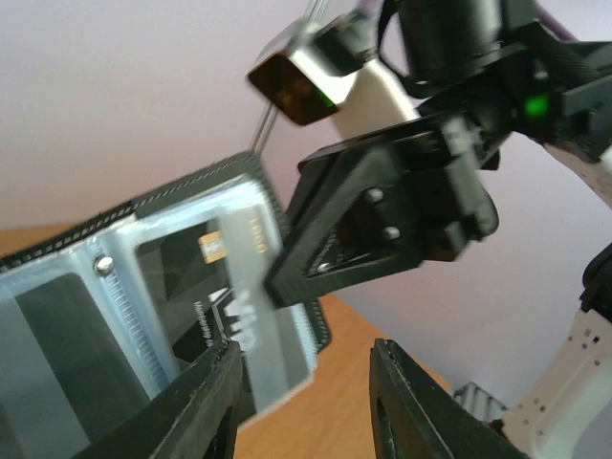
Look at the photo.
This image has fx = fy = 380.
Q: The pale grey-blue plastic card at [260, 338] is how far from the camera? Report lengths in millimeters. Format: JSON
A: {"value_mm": 154}
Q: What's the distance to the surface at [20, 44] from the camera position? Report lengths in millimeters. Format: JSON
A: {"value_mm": 481}
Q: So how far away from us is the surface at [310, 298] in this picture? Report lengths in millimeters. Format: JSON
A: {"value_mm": 168}
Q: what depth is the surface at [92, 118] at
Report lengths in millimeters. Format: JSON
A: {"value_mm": 606}
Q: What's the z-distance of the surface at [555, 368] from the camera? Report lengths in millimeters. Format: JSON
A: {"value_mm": 425}
